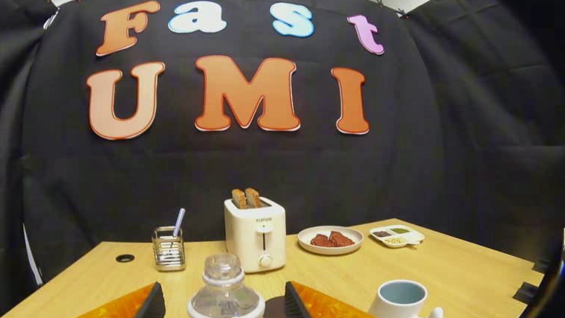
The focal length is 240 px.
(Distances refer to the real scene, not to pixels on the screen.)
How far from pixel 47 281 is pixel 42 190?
0.387 m

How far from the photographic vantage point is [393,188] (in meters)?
0.888

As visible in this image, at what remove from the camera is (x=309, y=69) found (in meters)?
0.795

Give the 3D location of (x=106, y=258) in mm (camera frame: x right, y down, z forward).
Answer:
(-403, 262, 415)

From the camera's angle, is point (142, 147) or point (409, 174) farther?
point (409, 174)

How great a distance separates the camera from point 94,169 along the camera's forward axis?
564 mm

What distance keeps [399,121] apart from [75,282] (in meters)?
1.181

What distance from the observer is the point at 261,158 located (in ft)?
2.297

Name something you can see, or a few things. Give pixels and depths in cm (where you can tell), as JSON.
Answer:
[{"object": "cup", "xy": [402, 302]}, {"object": "plate", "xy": [331, 240], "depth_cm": 55.6}, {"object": "wooden table", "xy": [460, 266]}, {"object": "white toaster", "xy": [256, 234], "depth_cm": 44.2}]

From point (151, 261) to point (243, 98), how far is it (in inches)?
22.03

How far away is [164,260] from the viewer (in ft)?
1.325

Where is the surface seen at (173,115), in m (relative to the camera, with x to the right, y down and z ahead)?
(-0.301, -0.151, 0.634)

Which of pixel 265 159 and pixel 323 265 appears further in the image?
pixel 265 159

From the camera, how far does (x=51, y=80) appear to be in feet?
1.731

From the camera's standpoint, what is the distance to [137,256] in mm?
449

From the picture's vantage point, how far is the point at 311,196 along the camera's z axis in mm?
750

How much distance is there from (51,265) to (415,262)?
1.061 m

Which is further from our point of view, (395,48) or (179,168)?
(395,48)
